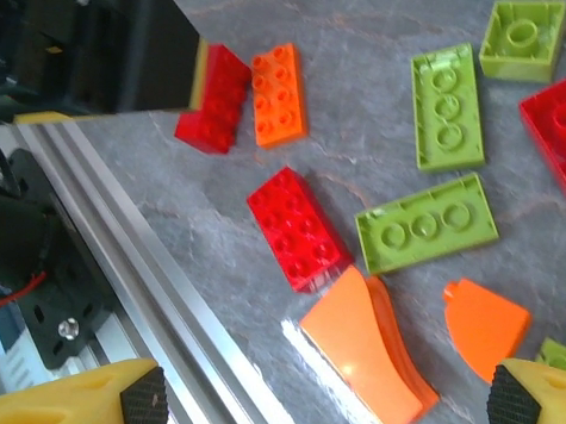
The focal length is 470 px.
Question: Which way should the camera pan to push the lime green lego at <520, 49> further from the centre of the view, right or left?
Answer: left

Question: If a conveyor moved the lime green lego at <520, 49> sideways until it reached the gripper, would it carry the lime green lego at <520, 49> left or right in the camera image?
Answer: left

Question: In the unaltered camera image, is the small orange plastic brick at <489, 325> to the right or left of the gripper?
Answer: right

Question: Reading the photo as a north-up map, which of the small orange plastic brick at <489, 325> or the lime green lego at <520, 49> would you reach first when walking in from its northern edge?
Answer: the lime green lego

